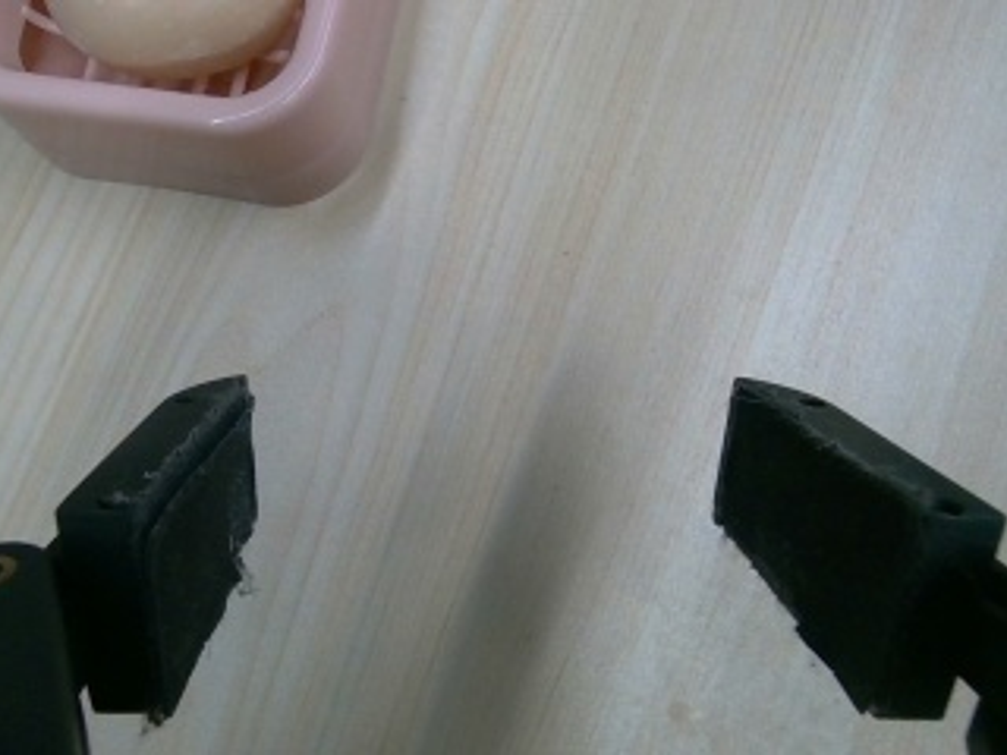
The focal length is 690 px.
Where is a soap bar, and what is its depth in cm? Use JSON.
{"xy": [155, 39], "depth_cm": 13.0}
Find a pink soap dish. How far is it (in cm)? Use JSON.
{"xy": [250, 133], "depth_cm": 13.2}
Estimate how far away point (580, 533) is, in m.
0.14
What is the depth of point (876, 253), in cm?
14.7
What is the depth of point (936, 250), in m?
0.15
